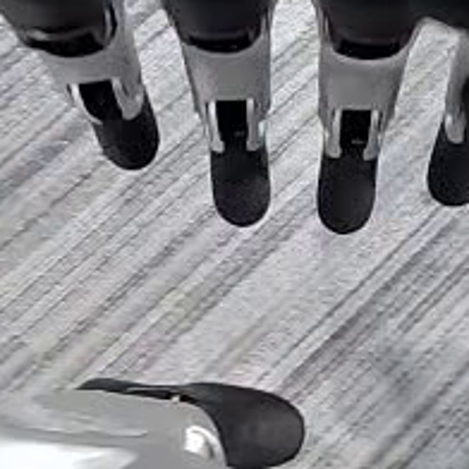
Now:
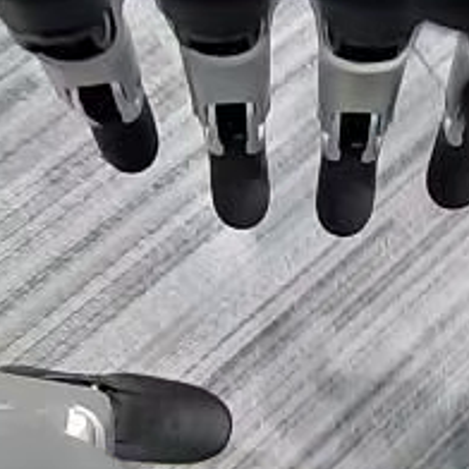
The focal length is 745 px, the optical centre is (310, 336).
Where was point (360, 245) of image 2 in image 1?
[424, 247]
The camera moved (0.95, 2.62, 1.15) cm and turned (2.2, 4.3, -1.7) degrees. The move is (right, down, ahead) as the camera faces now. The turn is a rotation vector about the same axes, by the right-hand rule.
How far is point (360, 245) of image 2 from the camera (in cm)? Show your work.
Match in image 1: (424, 247)
Lens distortion: small
Without the rotation = (424, 247) rotated by (-2.2, -4.3, 1.7) degrees = (369, 279)
Disparity in y = 279 − 245 = 34 px
Pixels from centre = 279 − 336 = -57 px
Depth = (focal length × move down − pixels from centre × move ahead) ÷ disparity = (745 × 2.62 − (-57) × 1.15) ÷ 34 = (1951.9 − (-65.55)) ÷ 34 = 2017.45 ÷ 34 = 59.3 cm
